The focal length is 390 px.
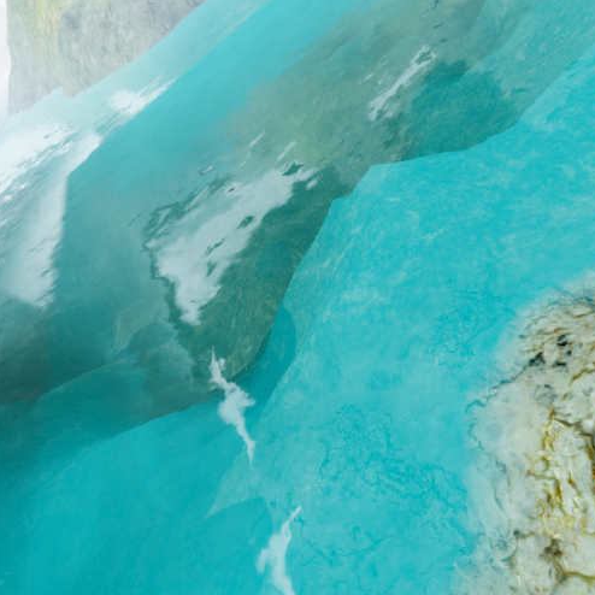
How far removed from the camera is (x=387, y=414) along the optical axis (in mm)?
4894

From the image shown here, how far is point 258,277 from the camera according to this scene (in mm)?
14781

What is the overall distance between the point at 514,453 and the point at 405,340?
2.15 meters

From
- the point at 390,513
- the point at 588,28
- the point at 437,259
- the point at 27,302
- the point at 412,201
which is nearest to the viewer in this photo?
the point at 390,513

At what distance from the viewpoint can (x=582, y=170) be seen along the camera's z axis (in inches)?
212

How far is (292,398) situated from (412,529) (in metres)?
3.16

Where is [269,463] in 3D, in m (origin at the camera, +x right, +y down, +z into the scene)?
(-0.45, 2.74, 6.19)

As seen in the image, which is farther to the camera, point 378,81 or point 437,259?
point 378,81

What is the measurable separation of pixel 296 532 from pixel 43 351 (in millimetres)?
25521

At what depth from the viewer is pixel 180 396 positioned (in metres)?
14.9

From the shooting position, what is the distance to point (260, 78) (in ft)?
82.5

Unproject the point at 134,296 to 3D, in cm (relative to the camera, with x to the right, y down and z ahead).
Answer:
(-1111, 8, 2740)

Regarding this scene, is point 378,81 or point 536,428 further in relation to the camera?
point 378,81

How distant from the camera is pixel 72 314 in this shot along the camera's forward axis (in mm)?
26030

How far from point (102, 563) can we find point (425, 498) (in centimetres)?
611

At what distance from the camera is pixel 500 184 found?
6095 mm

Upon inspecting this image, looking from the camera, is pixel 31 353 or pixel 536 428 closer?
pixel 536 428

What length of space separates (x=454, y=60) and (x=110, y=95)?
26.4m

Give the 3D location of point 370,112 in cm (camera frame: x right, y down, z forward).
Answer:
(380, -935, 2022)

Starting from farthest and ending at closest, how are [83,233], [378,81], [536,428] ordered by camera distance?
[83,233], [378,81], [536,428]

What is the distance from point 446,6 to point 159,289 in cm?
2306

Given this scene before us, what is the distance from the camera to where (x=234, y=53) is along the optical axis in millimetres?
25422

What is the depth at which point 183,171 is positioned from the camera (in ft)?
82.3
